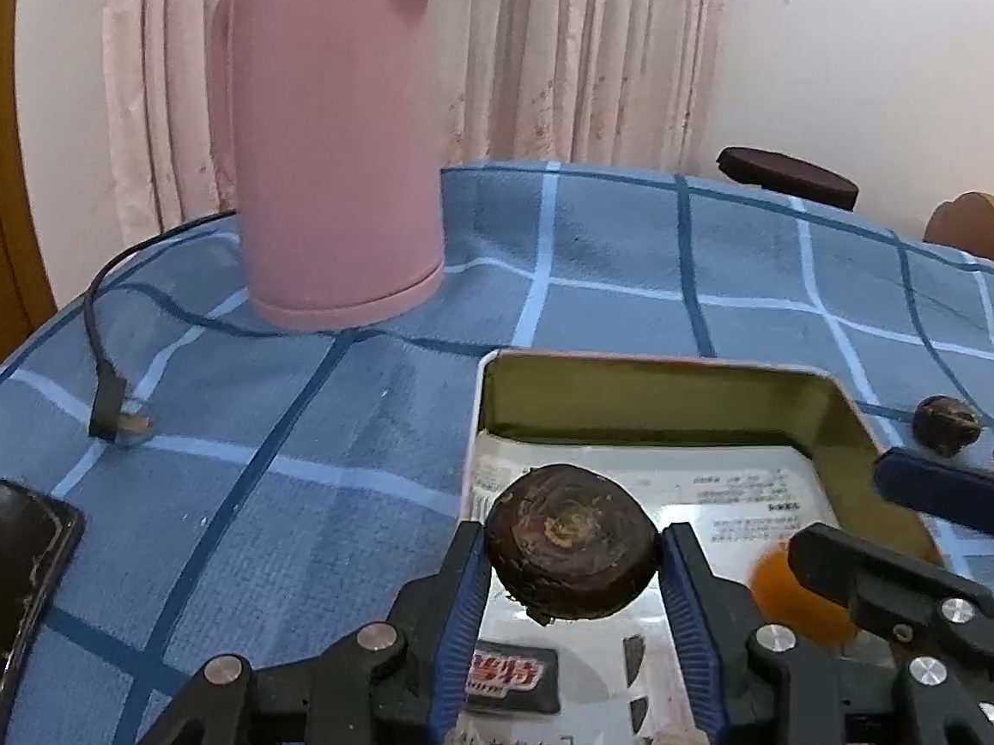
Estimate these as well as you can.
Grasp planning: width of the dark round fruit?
roughly 3.7cm

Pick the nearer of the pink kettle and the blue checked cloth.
It looks like the pink kettle is nearer.

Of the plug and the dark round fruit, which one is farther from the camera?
The plug is more distant.

